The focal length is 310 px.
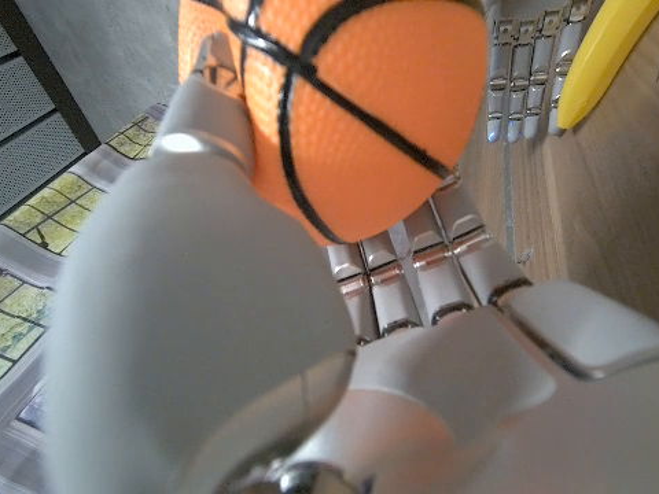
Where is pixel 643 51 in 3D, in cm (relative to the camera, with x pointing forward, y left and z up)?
(21.2, -23.7, 13.6)

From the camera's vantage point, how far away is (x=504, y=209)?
1.293 ft

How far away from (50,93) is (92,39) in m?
0.329

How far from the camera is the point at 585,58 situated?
23.8cm

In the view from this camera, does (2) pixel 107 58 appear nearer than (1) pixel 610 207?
No

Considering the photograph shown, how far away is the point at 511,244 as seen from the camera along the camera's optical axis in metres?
0.342

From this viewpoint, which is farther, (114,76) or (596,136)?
(114,76)

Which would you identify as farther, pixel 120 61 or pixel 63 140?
pixel 63 140

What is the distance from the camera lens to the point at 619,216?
189mm

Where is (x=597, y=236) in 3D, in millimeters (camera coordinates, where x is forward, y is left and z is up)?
(204, -196, 7)

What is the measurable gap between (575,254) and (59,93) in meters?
1.720

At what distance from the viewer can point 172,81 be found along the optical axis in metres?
1.104

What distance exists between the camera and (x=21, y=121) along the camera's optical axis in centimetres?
122.6

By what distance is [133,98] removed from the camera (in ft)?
4.014

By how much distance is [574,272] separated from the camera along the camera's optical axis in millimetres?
217

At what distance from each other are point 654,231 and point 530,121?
20.7 cm

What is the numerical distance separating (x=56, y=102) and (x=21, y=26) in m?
0.222
